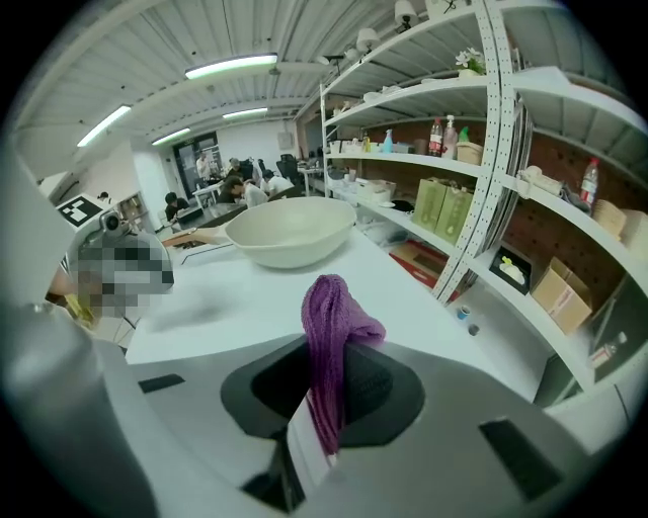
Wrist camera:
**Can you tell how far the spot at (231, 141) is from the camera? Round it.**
418cm.

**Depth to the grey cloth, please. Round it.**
Not in this picture.

